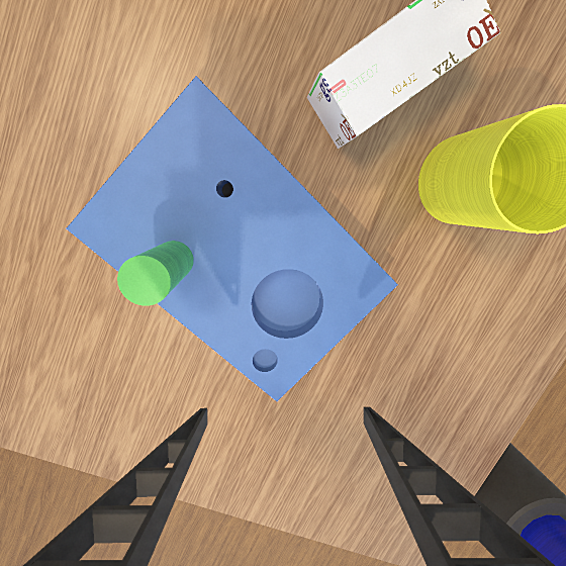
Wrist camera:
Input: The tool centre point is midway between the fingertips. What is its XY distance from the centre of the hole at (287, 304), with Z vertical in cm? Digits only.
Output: 2.6
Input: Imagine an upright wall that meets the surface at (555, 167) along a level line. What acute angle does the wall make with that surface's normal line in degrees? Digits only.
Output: 90
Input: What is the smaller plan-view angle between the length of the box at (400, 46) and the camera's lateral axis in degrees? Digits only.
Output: 35
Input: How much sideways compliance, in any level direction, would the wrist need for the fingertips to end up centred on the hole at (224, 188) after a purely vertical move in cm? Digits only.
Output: 11.0
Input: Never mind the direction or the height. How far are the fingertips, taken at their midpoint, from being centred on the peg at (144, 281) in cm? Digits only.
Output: 9.0
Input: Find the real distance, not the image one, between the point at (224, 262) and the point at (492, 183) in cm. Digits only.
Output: 22.2
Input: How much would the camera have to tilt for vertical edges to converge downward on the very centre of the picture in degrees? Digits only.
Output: 14
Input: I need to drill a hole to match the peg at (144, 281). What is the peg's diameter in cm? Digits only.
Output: 2.6
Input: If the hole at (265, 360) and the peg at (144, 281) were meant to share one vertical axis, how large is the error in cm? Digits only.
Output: 9.9
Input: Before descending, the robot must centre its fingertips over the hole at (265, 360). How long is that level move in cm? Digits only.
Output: 2.1
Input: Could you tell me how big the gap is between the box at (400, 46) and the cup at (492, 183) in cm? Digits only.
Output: 4.2
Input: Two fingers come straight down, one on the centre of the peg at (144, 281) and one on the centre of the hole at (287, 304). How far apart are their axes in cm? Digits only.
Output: 8.5
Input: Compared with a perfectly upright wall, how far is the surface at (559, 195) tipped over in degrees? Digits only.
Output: 0
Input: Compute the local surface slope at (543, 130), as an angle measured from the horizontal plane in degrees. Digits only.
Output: 90
